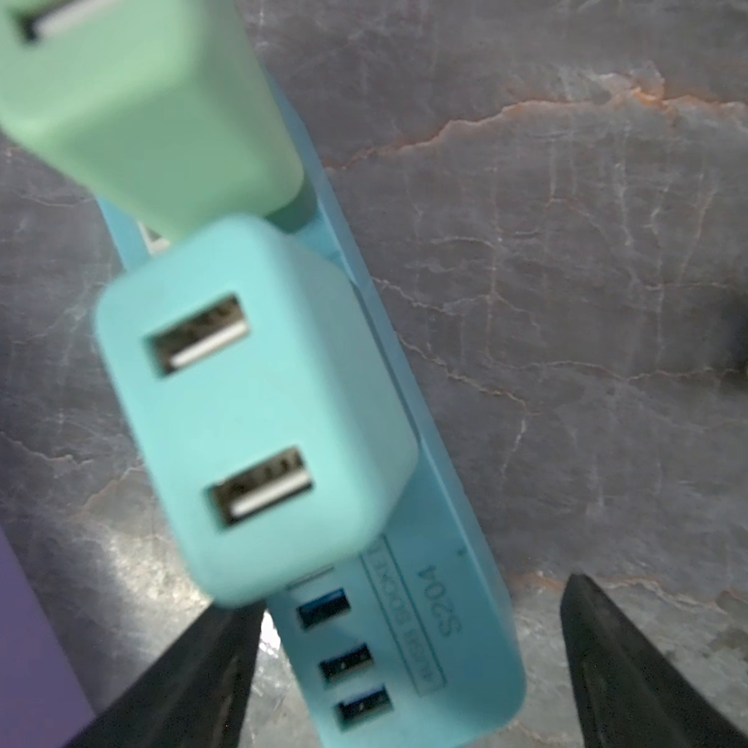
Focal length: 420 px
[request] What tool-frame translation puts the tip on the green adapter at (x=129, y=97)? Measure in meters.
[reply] left 0.029; up 0.091; back 0.009
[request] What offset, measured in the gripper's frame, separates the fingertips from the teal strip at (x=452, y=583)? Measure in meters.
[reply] right 0.011; up 0.005; forward 0.001
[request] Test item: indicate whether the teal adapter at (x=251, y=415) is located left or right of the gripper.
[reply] left
